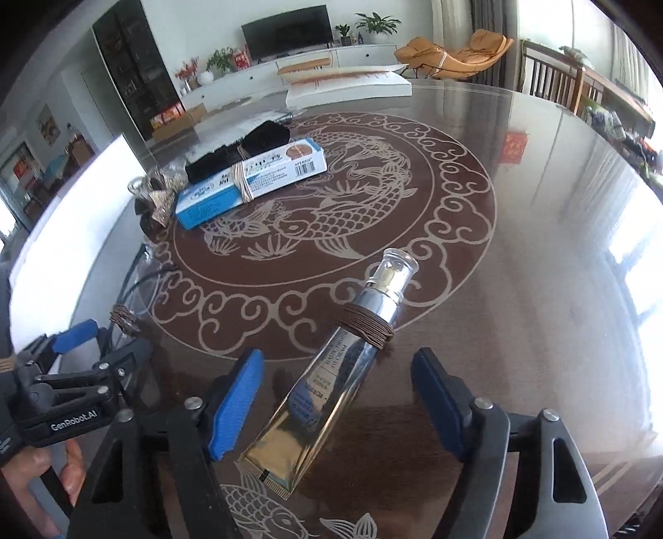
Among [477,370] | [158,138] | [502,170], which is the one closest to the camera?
[477,370]

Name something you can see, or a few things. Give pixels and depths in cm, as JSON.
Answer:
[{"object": "silver cream tube", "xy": [332, 382], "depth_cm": 10.7}]

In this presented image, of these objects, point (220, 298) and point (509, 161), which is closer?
point (220, 298)

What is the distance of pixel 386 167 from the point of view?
212 millimetres

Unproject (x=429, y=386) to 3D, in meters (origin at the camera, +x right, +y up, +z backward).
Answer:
(0.037, -0.040, -0.091)

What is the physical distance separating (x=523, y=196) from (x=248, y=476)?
28.9 cm

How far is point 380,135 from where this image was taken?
249 mm

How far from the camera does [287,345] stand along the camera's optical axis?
140 mm

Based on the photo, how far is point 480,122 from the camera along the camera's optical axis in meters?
0.254

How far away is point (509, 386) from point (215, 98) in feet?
10.667

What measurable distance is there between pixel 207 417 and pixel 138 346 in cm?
12.1

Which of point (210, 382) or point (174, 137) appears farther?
point (174, 137)

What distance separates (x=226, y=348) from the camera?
0.144 meters

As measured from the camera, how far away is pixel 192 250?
0.646 ft

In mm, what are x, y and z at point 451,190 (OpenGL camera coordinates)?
(96, 78, -185)

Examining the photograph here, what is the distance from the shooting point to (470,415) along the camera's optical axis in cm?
6.5

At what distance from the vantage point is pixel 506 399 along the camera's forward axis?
10.2cm

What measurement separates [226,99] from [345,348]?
10.308 feet
